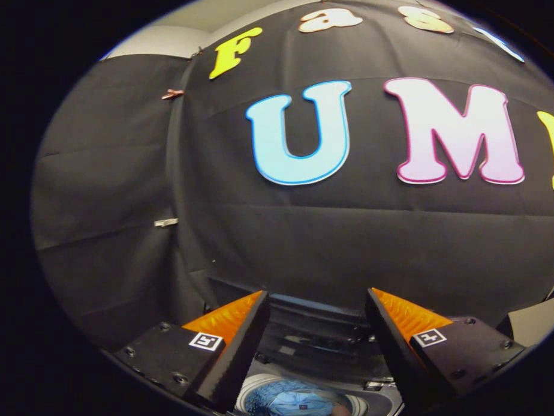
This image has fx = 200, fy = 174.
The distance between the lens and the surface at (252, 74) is 56.3 centimeters.
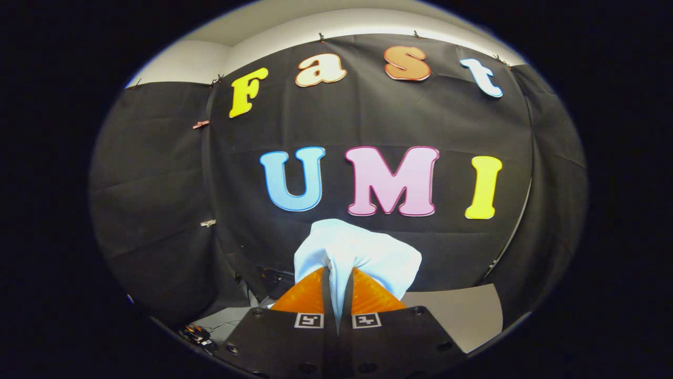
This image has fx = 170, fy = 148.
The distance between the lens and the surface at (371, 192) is 68.1 centimeters.
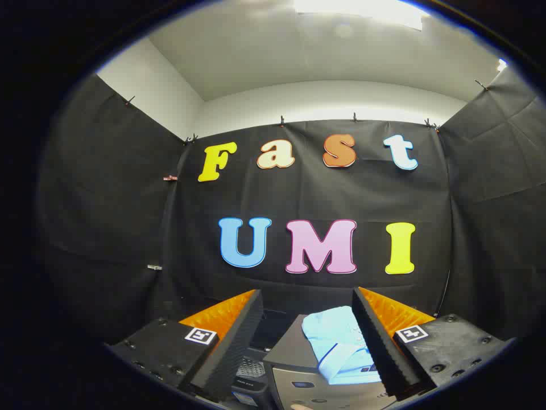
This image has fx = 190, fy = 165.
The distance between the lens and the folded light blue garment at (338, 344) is 27.5 centimeters.
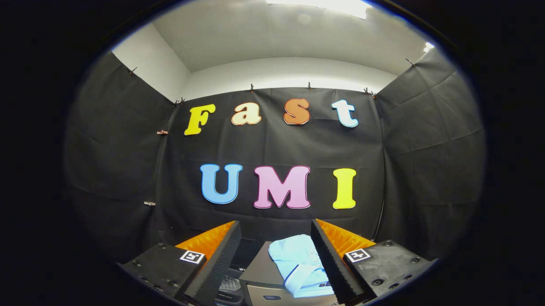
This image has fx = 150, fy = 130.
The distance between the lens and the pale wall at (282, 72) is 175.3 centimeters.
